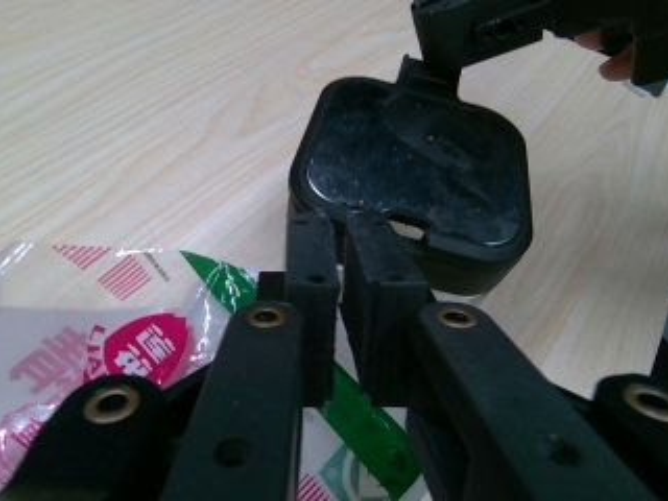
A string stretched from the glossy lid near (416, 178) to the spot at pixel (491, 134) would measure 3.8 centimeters.
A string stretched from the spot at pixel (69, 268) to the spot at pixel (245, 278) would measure 4.6 centimeters.
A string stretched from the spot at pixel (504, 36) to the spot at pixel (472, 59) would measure 1.1 centimeters.
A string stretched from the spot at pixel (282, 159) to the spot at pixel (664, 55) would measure 17.7 centimeters.
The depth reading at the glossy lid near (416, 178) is 14.1 centimeters.
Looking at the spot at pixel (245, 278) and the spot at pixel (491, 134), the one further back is the spot at pixel (491, 134).
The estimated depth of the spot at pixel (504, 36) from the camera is 15.0 centimeters.
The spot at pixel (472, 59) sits 15.6 centimeters from the camera.
